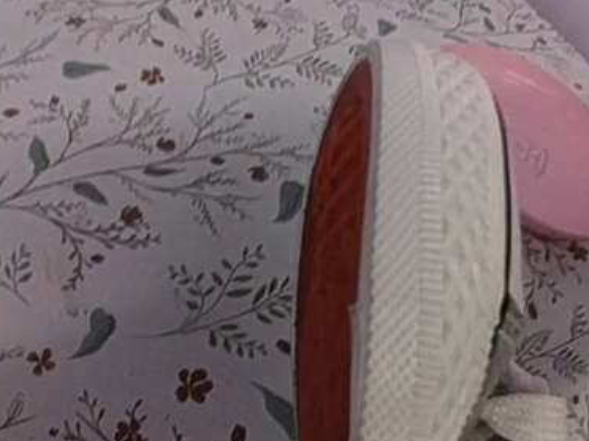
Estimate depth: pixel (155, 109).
It's roughly 31.5 centimeters from the lens.
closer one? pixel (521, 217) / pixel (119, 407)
Pixel (119, 407), it seems.
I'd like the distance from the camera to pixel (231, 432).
The camera is 21.8 centimeters from pixel (231, 432).
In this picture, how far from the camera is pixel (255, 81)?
35.5 centimeters, roughly.
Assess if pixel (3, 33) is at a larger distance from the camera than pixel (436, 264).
yes
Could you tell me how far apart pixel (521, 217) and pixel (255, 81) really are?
I'd say 19.5 centimeters.
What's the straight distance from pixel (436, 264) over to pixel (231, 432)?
Straight line: 17.8 centimeters.
